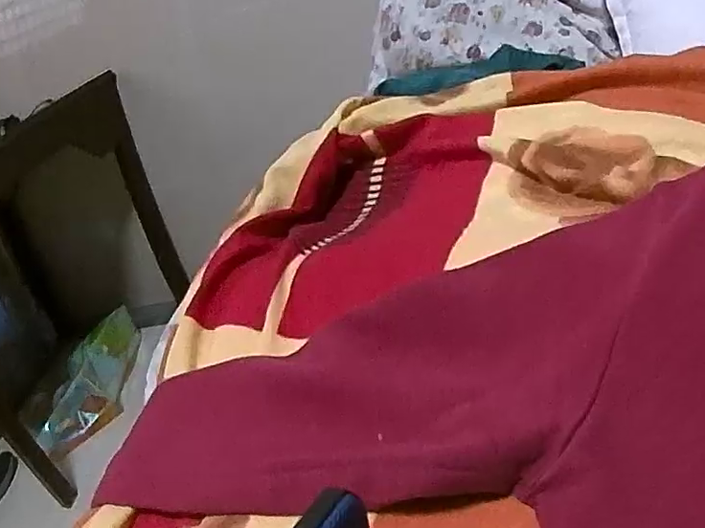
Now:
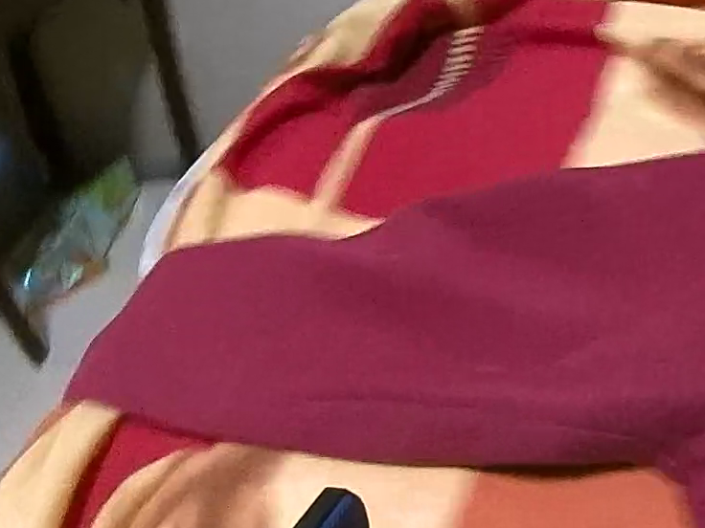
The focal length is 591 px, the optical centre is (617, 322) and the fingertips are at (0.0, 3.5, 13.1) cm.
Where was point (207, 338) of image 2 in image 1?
[193, 443]
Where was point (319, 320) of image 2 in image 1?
[269, 418]
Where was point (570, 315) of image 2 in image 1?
[442, 384]
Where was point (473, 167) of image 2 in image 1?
[381, 282]
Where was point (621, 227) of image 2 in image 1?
[478, 310]
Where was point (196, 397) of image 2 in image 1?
[187, 486]
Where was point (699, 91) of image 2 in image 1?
[553, 181]
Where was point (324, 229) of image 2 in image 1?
[274, 350]
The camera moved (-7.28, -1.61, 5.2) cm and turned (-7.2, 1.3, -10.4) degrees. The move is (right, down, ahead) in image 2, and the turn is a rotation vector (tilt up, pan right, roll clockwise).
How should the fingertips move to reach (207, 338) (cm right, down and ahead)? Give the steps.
In image 1: (193, 443)
Lens distortion: too large to triangulate
Estimated depth ~ 21.2 cm
Right of the camera ~ -17.9 cm
Down from the camera ~ 0.7 cm
Offset = (right, down, depth) - fingertips = (-17.9, 0.7, 21.2) - (0.0, 3.5, 13.1) = (-17.9, -2.8, 8.1) cm
Between the fingers? no
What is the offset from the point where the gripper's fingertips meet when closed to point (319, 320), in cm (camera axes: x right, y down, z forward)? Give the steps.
In image 1: (269, 418)
Lens distortion: too large to triangulate
Estimated depth ~ 21.3 cm
Right of the camera ~ -11.8 cm
Down from the camera ~ 0.0 cm
Offset = (right, down, depth) - fingertips = (-11.8, 0.0, 21.3) - (0.0, 3.5, 13.1) = (-11.8, -3.5, 8.2) cm
Between the fingers? no
